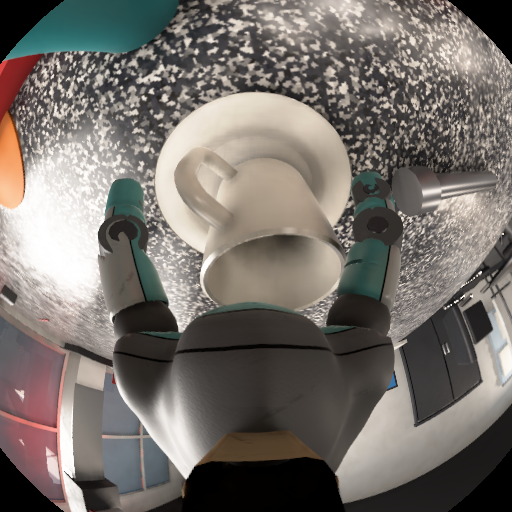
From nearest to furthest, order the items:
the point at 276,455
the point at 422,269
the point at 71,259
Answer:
the point at 276,455 → the point at 71,259 → the point at 422,269

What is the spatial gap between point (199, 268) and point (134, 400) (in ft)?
0.723

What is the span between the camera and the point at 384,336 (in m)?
0.048

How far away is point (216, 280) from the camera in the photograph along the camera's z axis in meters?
0.125

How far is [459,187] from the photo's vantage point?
0.384ft

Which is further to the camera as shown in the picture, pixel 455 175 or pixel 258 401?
pixel 455 175

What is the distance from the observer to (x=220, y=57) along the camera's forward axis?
0.081m

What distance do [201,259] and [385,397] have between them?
3.721 metres

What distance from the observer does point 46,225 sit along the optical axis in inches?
6.34

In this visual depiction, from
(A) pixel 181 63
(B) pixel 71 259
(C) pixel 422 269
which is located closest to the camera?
(A) pixel 181 63

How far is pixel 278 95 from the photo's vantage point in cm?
9.8

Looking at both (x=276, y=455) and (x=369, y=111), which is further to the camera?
(x=369, y=111)

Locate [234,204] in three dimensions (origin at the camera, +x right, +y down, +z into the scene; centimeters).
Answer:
(-1.2, -2.8, 10.0)

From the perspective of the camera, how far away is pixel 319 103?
110 millimetres

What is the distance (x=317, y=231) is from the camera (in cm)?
8.1

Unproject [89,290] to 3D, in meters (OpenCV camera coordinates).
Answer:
(-0.346, 0.072, 0.291)

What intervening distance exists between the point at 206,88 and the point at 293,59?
0.218 feet

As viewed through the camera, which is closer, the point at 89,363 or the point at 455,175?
the point at 455,175

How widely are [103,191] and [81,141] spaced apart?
6.0cm

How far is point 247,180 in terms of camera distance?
0.372ft

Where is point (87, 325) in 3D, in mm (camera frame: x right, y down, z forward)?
(-603, 249, 470)

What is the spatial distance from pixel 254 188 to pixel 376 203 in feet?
0.212

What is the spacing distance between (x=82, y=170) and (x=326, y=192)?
24.5 cm
